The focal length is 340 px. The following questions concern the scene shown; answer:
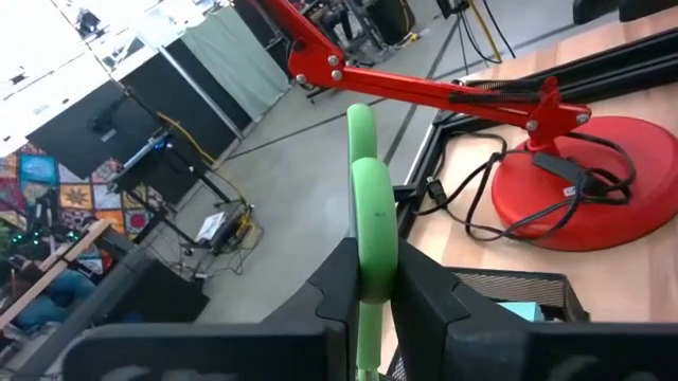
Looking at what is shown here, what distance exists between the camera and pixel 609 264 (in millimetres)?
254

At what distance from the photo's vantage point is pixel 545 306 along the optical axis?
9.09 inches

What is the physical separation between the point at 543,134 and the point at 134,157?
9.287ft

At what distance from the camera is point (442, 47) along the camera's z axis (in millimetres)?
3193

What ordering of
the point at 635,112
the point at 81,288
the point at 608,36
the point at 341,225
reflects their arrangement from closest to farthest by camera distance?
the point at 635,112, the point at 608,36, the point at 341,225, the point at 81,288

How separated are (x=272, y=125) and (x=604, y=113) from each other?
15.865 feet

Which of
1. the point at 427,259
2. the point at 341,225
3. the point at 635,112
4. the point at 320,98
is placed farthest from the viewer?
the point at 320,98

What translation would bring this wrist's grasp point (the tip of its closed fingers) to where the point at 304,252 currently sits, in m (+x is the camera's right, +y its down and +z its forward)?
(-0.242, 0.343, 2.014)

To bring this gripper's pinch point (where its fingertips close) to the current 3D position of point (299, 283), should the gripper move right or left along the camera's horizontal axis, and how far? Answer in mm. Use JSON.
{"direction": "left", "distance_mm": 251}

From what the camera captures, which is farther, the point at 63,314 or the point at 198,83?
the point at 198,83

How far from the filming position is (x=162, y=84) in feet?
15.04

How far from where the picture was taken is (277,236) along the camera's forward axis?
8.154 ft

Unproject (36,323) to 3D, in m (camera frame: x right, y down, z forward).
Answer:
(-1.995, 0.846, 2.217)

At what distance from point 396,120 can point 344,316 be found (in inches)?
107.14

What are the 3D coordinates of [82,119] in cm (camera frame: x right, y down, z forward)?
(-179.1, -51.5, 233.7)

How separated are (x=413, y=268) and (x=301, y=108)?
4.77m

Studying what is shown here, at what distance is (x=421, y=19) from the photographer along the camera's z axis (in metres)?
4.01

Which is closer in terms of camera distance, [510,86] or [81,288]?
[510,86]

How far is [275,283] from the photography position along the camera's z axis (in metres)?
2.07

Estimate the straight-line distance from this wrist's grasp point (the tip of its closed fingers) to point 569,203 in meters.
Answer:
0.22

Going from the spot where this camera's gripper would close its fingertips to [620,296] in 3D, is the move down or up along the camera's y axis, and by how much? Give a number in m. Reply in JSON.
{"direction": "down", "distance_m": 0.052}

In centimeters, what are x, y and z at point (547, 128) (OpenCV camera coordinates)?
(17.8, -5.7, 29.6)

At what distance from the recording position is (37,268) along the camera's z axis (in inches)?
81.93

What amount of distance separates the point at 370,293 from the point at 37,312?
3.06 m

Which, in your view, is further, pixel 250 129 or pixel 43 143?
pixel 250 129

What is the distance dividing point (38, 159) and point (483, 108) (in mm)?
4742

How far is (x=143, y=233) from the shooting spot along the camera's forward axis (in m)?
4.13
